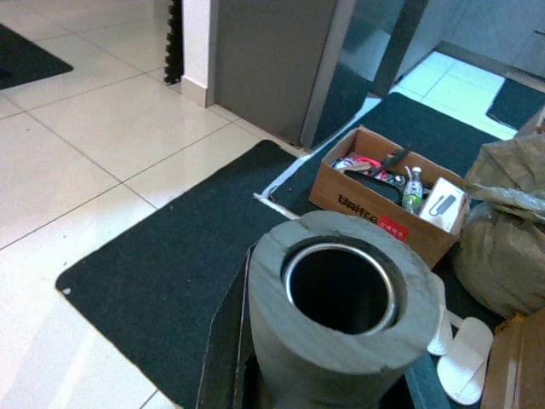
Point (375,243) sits 6.6 centimetres from the camera.
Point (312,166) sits 134.2 centimetres from the camera.
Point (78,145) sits 119.2 centimetres from the camera.
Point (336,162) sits 121.9 centimetres from the camera.
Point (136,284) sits 87.1 centimetres from the camera.
